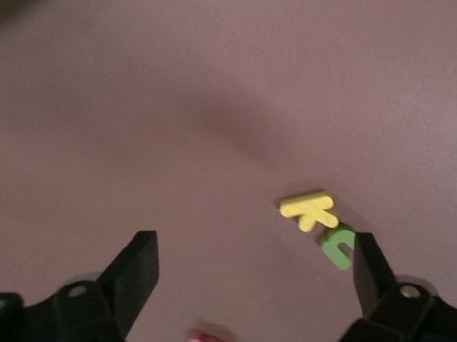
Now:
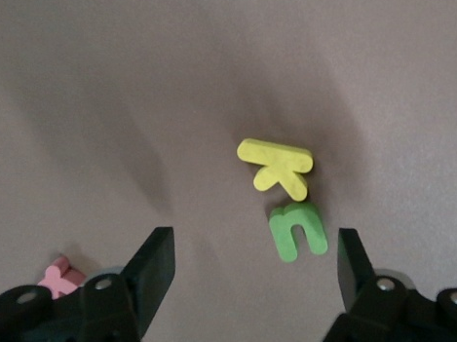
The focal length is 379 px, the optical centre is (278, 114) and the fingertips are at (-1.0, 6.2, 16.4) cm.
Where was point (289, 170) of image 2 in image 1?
[319, 210]
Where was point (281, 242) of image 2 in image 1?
[335, 258]
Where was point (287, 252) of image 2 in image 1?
[342, 263]
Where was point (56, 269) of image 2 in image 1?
[197, 340]
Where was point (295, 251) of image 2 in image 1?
[347, 260]
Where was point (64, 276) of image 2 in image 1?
out of view
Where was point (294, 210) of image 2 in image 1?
[335, 234]
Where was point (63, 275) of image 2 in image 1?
out of view
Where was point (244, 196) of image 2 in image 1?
[297, 239]
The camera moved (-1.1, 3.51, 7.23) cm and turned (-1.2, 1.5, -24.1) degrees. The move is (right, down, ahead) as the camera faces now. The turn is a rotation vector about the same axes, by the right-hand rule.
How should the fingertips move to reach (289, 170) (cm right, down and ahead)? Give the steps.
Match in image 1: (319, 210)
Lens distortion: small
Without the rotation = (319, 210) rotated by (1.2, -1.5, 24.1) degrees = (268, 208)
Shift in y = 208 - 170 = 38 px
Pixels from centre = 208 - 114 = 94 px
Depth = (focal length × move down - pixels from centre × move ahead) / shift = (379 × 3.51 - 94 × 7.23) / 38 = (1330.29 - 679.62) / 38 = 650.67 / 38 = 17.1 cm
Right of the camera = (x - centre x) × depth / focal length = (289 - 278) × 17.1 / 379 = 0.5 cm
Down from the camera = (y - centre y) × depth / focal length = (170 - 114) × 17.1 / 379 = 2.5 cm
Offset = (right, down, depth) - fingertips = (0.5, 2.5, 17.1) - (-1.0, 6.2, 16.4) = (1.5, -3.7, 0.7) cm
Would closing now pinch that exact spot? no
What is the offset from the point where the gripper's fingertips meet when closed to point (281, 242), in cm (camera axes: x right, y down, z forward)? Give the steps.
Match in image 1: (335, 258)
Lens distortion: small
Without the rotation = (335, 258) rotated by (1.2, -1.5, 24.1) degrees = (263, 258)
Shift in x = 263 - 281 = -18 px
Pixels from centre = 263 - 278 = -15 px
Depth = (focal length × move right - pixels from centre × move ahead) / shift = (379 × (-1.1) - (-15) × 7.23) / (-18) = (-416.9 - (-108.45)) / (-18) = -308.45 / (-18) = 17.1 cm
Right of the camera = (x - centre x) × depth / focal length = (281 - 278) × 17.1 / 379 = 0.1 cm
Down from the camera = (y - centre y) × depth / focal length = (242 - 114) × 17.1 / 379 = 5.8 cm
Offset = (right, down, depth) - fingertips = (0.1, 5.8, 17.1) - (-1.0, 6.2, 16.4) = (1.1, -0.4, 0.7) cm
Would closing now pinch that exact spot? maybe
